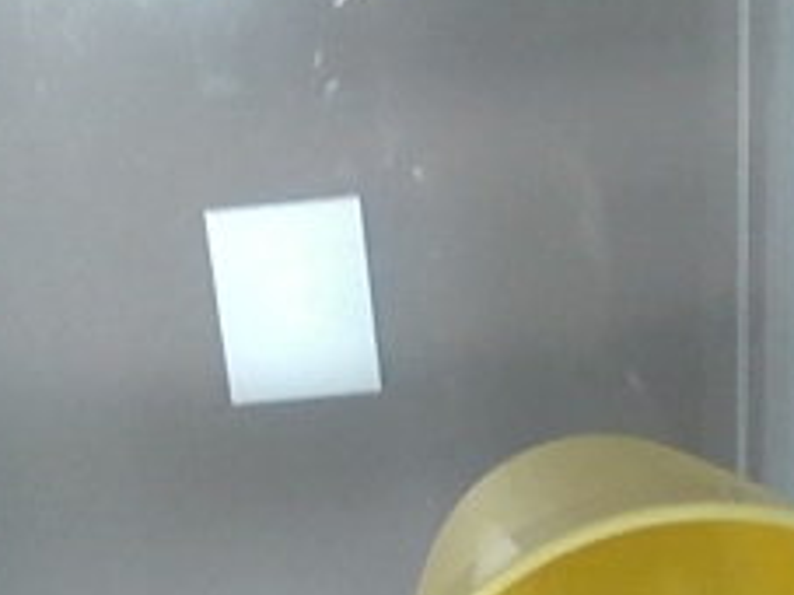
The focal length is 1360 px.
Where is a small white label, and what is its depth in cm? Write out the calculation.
Position in the image: (295, 306)
Endpoints: (282, 205), (304, 397)
Apparent size = √((304 - 282)² + (397 - 205)²) = 193 px
Real size ≈ 4.5 cm
Distance = focal length · real size / apparent size = 1360 · 4.5 / 193 = 31.7 cm
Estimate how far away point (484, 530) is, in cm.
18.6
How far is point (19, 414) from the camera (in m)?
0.317
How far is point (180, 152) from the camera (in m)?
0.302
